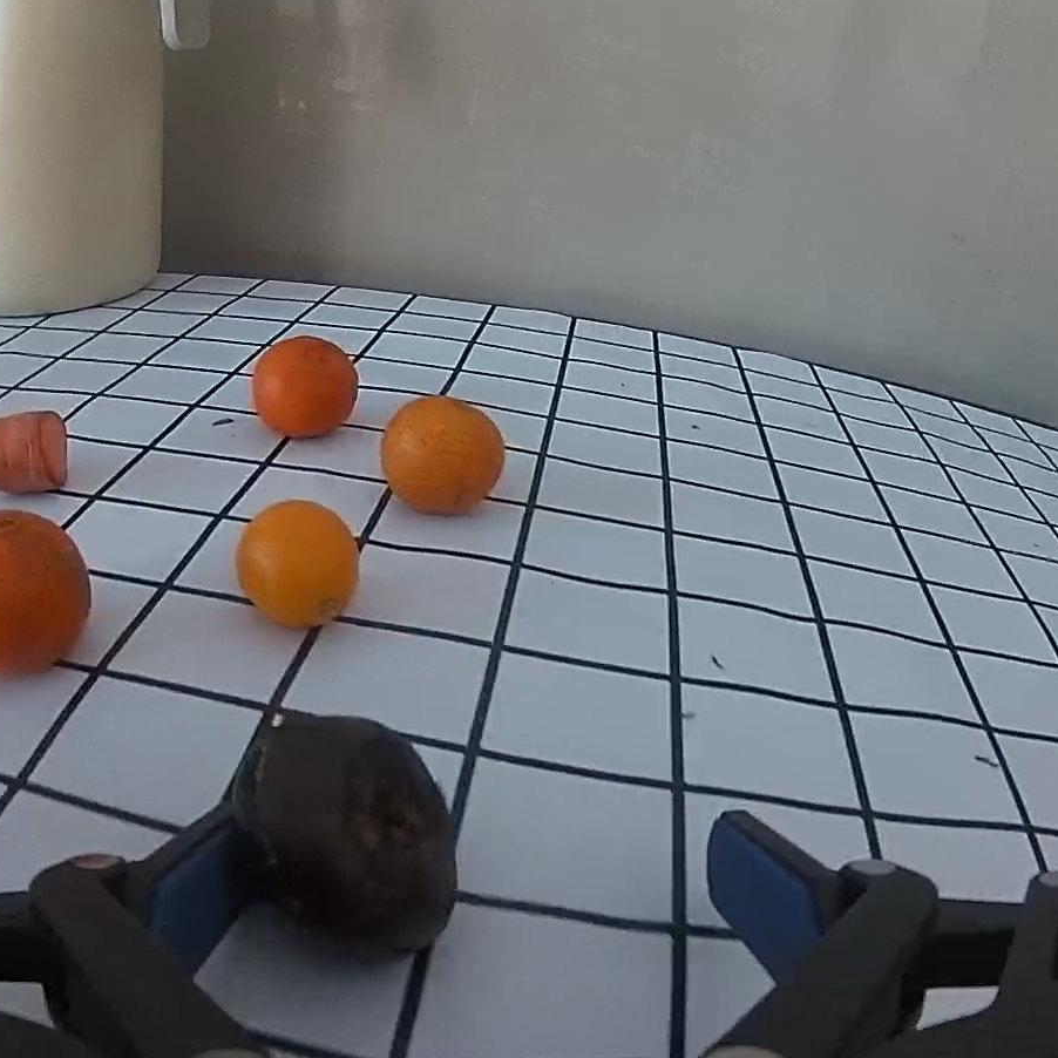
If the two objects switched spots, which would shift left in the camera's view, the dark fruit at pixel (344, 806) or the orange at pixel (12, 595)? the dark fruit
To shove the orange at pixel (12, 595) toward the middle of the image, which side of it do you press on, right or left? left
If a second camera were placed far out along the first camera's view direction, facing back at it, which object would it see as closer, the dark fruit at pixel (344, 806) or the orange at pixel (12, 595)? the orange
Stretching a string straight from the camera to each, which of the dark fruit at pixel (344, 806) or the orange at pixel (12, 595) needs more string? the orange
